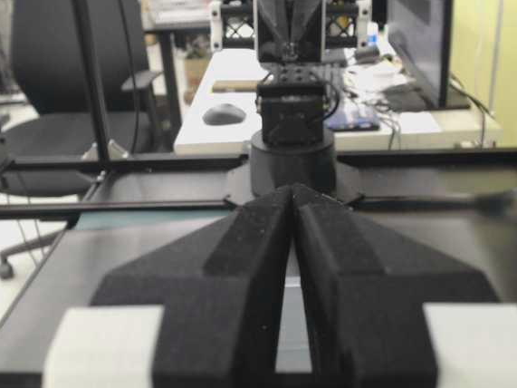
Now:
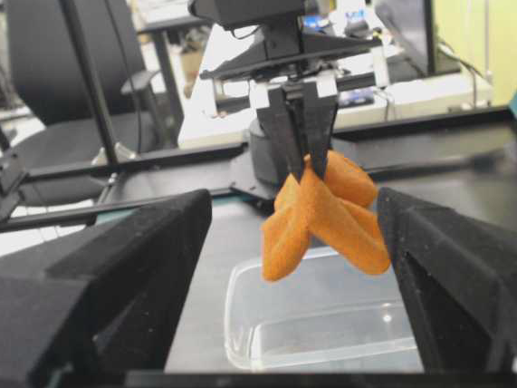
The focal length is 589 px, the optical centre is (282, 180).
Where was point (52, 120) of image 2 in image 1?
[46, 109]
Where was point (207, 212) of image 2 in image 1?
moved
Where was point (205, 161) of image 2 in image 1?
[200, 169]
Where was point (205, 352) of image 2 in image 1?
hidden
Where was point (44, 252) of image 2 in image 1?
on the gripper
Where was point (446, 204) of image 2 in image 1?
[449, 243]
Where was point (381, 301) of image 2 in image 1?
hidden
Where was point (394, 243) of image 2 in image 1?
on the gripper
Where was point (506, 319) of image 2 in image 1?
on the gripper
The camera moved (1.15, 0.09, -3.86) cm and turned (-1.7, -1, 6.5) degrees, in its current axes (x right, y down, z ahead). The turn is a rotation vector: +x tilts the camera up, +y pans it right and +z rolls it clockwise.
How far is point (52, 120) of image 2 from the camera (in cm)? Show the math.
Same point in image 1: (46, 109)
Lens distortion: small
Without the rotation = (46, 109) rotated by (1.7, 1, -6.5) degrees = (50, 118)
Parallax in x = 50 − 52 = -2 px, too small to triangulate
Depth by eye ≈ 202.2 cm
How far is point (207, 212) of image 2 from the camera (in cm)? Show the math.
Same point in image 1: it moved, so can't triangulate
Depth by eye ≈ 15.5 cm
